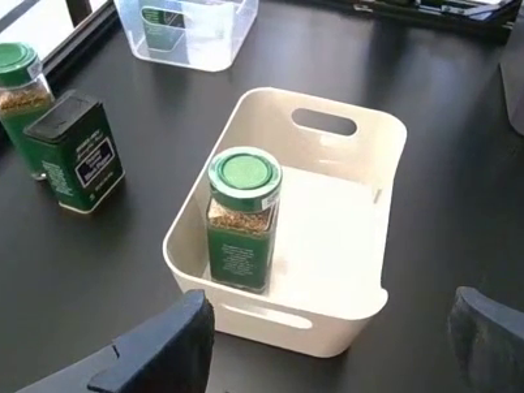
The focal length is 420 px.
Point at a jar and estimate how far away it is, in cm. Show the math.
Pixel: (240, 216)
Edges: (206, 214), (276, 222)
Span in the image = sqrt((276 - 206)^2 + (222 - 214)^2) = 70 px
Actual span: about 4.4 cm
Distance = focal length * actual span / span in the image = 420 * 4.4 / 70 = 26.4 cm
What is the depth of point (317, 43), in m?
0.576
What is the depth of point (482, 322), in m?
0.088
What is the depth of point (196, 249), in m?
0.298
